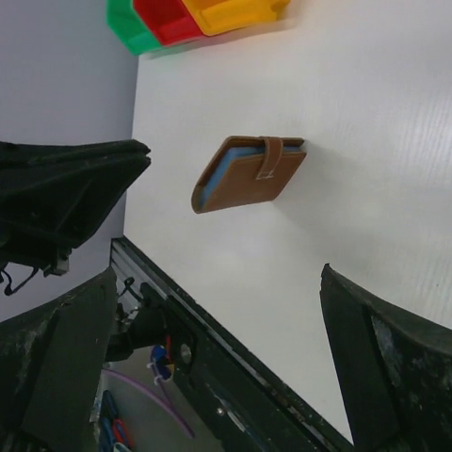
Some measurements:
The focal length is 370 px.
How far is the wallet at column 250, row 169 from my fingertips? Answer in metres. I'd put it at 0.19 metres.
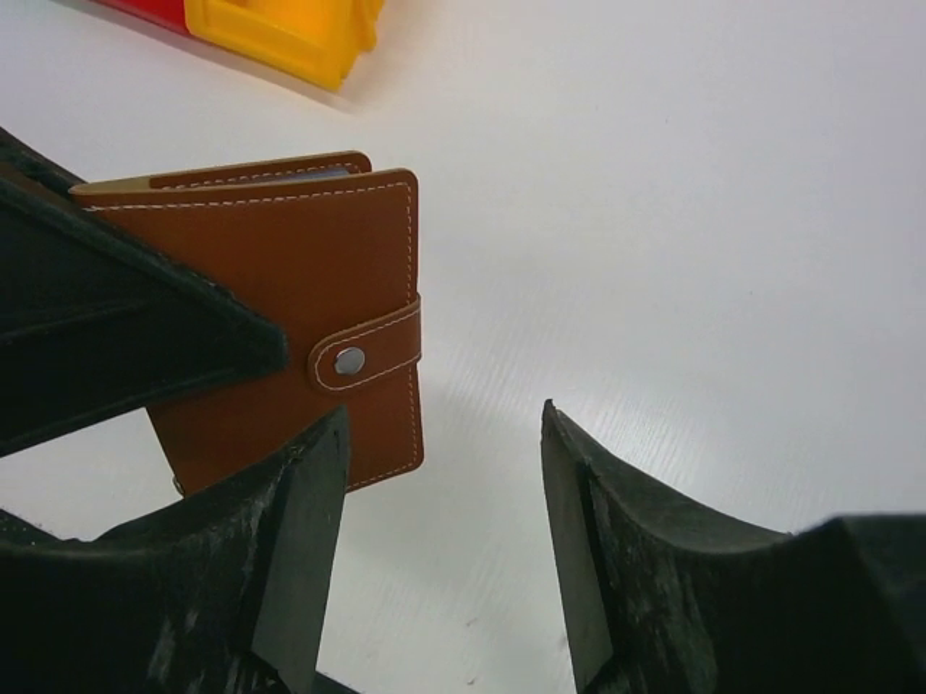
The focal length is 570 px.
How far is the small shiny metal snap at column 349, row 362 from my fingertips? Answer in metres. I'd put it at 0.04 metres.
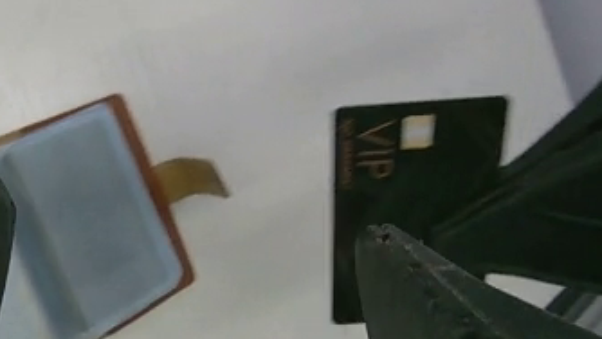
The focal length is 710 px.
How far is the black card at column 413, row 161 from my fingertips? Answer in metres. I'd put it at 0.10 metres.
